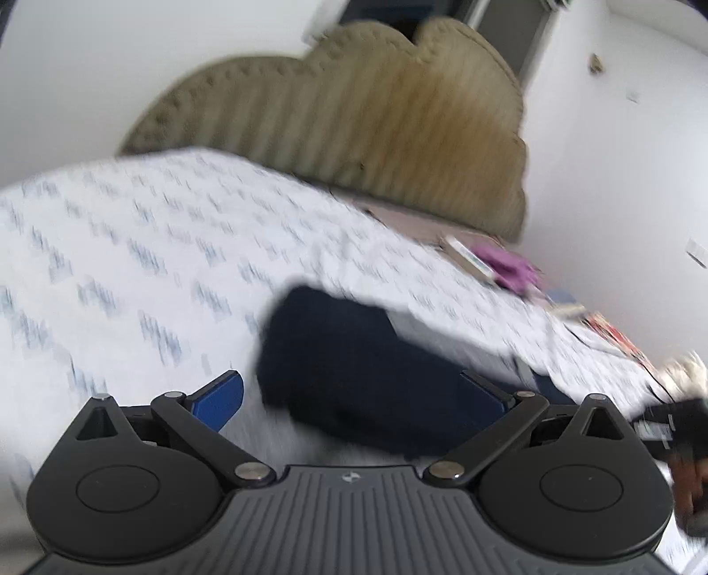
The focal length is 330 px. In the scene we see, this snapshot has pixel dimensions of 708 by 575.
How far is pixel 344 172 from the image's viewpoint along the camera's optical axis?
37.82 inches

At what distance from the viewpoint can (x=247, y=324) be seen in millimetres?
240

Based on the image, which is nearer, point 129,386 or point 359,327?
point 129,386

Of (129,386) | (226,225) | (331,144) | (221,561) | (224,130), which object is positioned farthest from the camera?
(331,144)

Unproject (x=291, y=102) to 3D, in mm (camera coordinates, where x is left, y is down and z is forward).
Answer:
(152, -493, 744)

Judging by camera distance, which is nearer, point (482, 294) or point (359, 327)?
point (359, 327)

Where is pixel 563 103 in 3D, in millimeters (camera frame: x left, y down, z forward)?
(-1273, -1135, 1423)

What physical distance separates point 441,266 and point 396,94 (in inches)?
25.62

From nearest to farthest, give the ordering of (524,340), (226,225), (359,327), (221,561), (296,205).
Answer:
1. (221,561)
2. (359,327)
3. (226,225)
4. (524,340)
5. (296,205)

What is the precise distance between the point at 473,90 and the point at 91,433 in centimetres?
135.9

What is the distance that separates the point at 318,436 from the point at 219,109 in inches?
30.22

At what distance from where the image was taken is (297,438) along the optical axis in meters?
0.170

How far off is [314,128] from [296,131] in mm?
55

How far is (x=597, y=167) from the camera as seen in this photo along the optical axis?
1489 millimetres

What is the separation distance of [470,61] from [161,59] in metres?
1.010

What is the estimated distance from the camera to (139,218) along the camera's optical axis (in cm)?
28.5

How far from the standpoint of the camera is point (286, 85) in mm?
706

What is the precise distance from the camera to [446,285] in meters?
0.498

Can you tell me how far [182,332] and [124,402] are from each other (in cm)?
7.1

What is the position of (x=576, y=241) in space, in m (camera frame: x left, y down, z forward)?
(-1.363, -0.315, 1.644)

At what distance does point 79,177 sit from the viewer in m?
0.282

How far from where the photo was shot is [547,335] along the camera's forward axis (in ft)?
1.684

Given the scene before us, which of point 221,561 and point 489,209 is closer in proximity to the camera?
point 221,561
